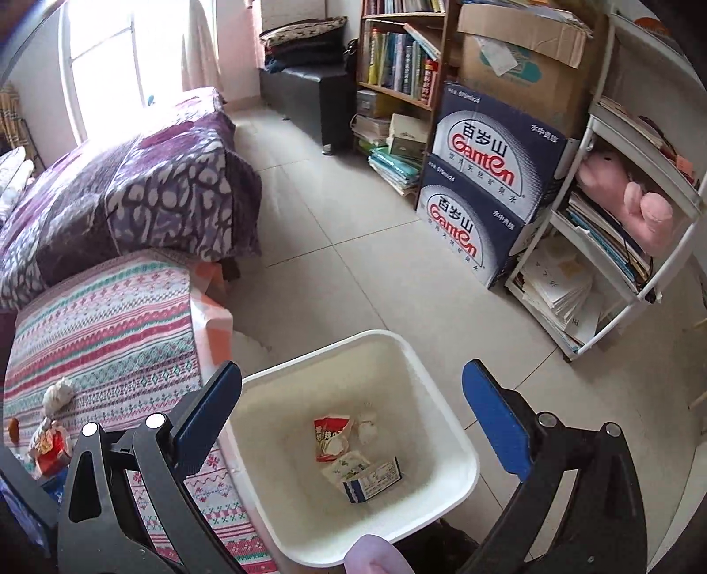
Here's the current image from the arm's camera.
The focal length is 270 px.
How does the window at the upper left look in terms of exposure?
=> The window is overexposed and looks almost pure white.
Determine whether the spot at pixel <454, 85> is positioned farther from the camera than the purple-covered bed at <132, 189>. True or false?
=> True
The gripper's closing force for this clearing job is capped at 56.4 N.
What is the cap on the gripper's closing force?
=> The closing force is capped at 56.4 N.
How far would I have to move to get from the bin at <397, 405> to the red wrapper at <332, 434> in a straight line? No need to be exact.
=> Around 14cm
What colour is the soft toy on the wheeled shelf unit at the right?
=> Pink
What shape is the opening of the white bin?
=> It is roughly square with rounded corners.
